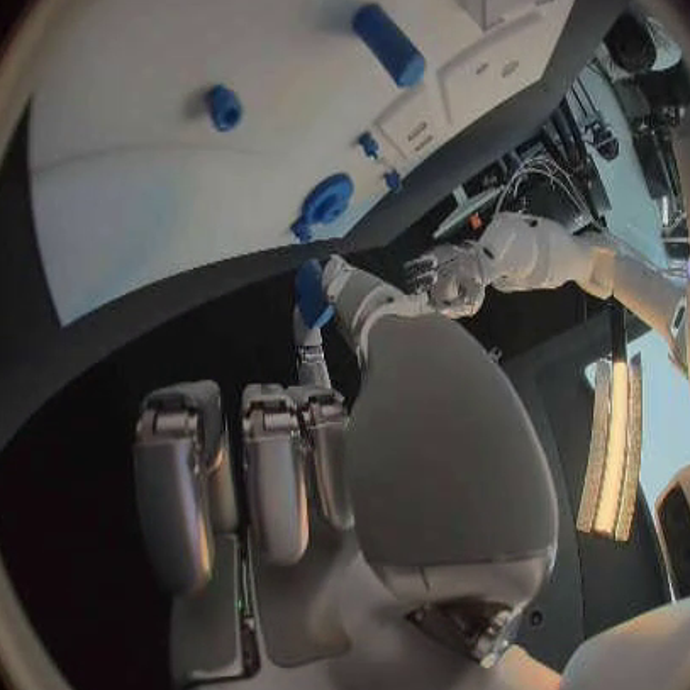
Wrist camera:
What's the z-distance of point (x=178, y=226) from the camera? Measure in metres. 0.133
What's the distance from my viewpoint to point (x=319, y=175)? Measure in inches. 7.7
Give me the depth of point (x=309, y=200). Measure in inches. 8.6
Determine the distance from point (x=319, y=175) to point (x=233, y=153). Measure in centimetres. 9.8
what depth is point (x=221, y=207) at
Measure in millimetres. 151
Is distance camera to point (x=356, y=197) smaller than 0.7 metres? yes
